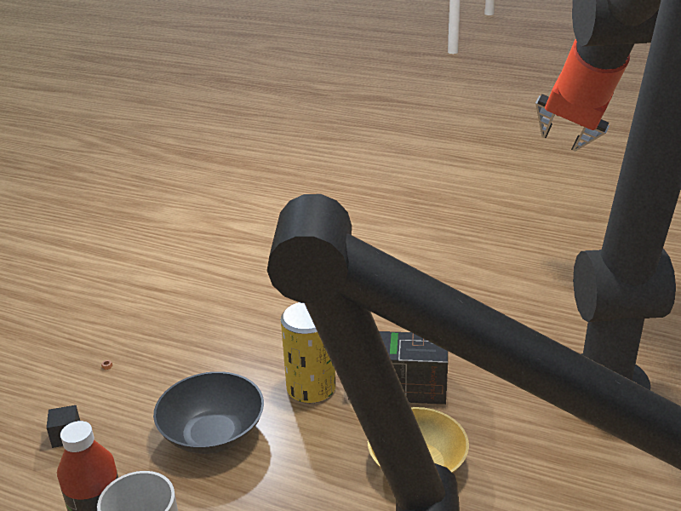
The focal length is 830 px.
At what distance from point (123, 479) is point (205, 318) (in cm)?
42.3

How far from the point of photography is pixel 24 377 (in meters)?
1.147

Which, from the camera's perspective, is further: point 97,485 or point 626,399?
point 97,485

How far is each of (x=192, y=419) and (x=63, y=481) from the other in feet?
0.809

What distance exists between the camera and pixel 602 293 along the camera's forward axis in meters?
0.940

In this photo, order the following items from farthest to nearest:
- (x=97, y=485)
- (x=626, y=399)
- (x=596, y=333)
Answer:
(x=596, y=333), (x=97, y=485), (x=626, y=399)

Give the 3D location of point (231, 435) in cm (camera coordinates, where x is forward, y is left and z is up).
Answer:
(103.3, 13.5, -22.4)

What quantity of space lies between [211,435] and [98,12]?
2.044 meters

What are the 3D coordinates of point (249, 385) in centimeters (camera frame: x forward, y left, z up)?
(106.0, 11.6, -16.6)

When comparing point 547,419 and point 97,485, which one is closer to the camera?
point 97,485

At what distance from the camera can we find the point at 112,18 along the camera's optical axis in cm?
263.1

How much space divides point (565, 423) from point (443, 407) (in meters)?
0.152

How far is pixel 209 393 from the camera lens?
107.8 cm

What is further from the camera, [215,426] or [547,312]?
[547,312]

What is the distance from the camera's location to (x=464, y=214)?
149.7 centimetres

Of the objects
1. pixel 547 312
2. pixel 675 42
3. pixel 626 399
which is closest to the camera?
pixel 626 399

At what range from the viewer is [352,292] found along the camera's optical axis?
2.123 feet

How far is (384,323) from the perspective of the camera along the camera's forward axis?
1227mm

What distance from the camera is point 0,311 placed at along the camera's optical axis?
1.283 metres

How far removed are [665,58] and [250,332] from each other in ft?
2.262

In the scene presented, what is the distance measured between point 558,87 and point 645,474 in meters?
0.495

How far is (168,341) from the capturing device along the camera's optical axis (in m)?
1.207

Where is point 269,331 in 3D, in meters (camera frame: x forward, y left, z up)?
(1.218, 0.104, -0.112)
